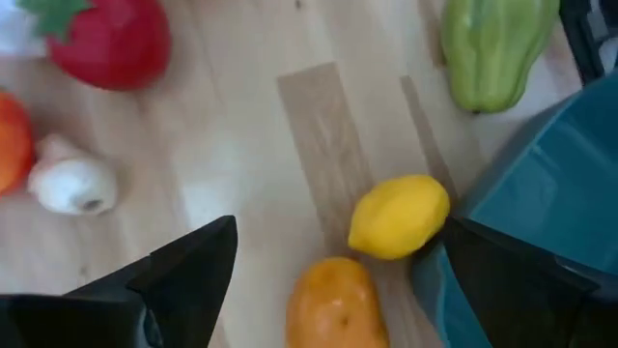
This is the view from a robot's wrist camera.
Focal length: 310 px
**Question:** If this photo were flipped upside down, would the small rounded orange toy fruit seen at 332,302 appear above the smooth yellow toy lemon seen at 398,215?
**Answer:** Yes

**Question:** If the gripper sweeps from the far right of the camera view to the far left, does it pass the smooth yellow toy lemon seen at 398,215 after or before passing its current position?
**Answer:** Before

